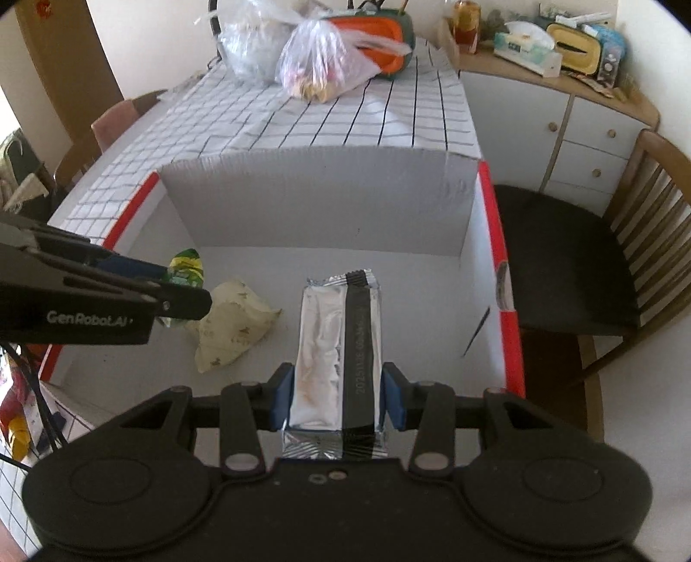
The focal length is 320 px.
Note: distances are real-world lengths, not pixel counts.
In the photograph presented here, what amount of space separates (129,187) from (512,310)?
0.559m

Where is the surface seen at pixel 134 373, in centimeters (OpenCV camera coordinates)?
(-18.1, 7.0, 23.7)

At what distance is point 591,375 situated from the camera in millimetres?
743

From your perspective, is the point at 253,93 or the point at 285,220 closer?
the point at 285,220

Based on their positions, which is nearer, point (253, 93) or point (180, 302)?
point (180, 302)

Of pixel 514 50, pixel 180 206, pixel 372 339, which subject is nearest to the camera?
pixel 372 339

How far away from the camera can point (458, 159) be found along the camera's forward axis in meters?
0.201

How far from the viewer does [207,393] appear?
0.236 meters

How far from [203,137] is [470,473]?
59.6 cm

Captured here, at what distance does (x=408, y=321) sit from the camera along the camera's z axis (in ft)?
0.838

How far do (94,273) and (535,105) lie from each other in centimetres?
83.3

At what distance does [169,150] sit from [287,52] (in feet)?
0.923

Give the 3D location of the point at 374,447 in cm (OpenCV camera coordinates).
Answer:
(1.3, 5.7, 11.1)

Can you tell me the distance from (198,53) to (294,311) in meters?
1.122

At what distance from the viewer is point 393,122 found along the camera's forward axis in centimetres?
42.3

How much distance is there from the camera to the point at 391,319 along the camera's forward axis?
0.846 feet

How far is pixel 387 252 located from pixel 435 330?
0.288ft

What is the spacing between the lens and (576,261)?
2.050 feet

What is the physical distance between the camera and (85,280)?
0.279 ft

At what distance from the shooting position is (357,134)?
0.422 meters

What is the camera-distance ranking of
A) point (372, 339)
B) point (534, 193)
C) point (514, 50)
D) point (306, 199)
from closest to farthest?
1. point (372, 339)
2. point (306, 199)
3. point (514, 50)
4. point (534, 193)

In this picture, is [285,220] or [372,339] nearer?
[372,339]

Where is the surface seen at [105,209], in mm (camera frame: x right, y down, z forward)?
(-388, -142, 416)
